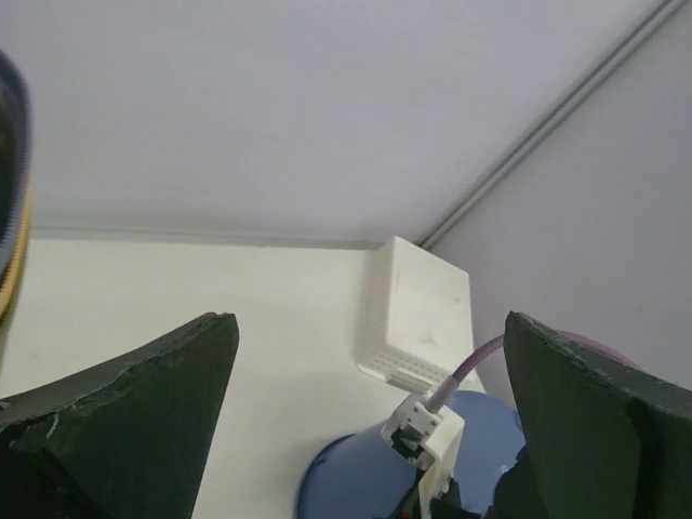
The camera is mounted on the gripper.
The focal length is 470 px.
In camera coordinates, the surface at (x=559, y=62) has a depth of 76.4 cm.
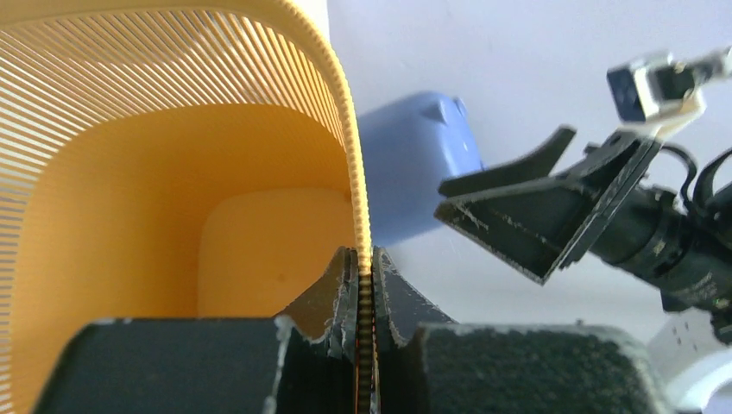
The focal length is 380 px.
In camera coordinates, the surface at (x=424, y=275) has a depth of 82.6 cm.
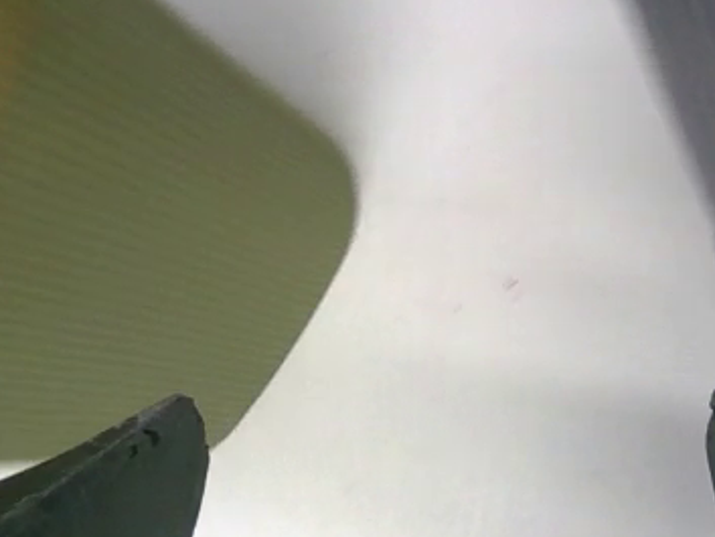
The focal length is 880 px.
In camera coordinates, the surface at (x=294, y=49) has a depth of 49.7 cm.
